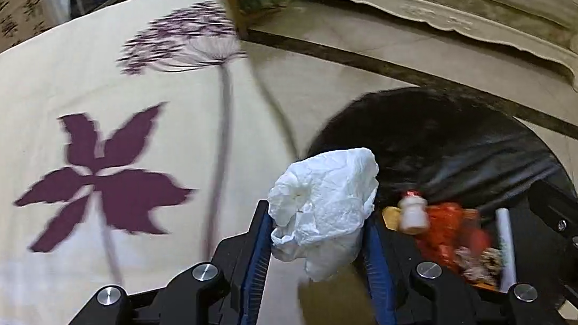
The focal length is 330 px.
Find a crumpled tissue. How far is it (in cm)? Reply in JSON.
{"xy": [325, 208], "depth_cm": 9.9}
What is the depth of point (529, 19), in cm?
116.6
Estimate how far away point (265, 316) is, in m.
0.121
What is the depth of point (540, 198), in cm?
13.3
